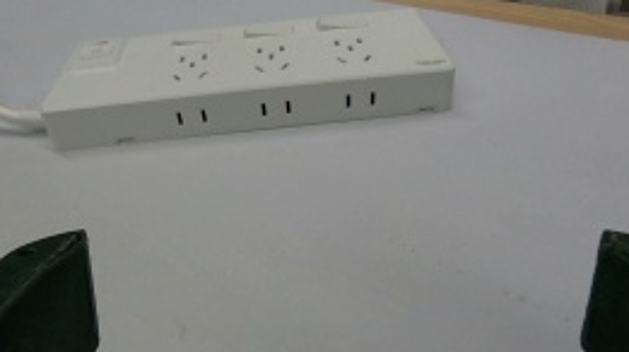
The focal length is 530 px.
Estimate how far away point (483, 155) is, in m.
0.244
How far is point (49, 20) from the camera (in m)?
0.440
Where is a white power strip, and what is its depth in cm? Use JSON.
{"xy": [292, 73], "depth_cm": 27.1}
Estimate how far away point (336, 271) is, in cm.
19.7
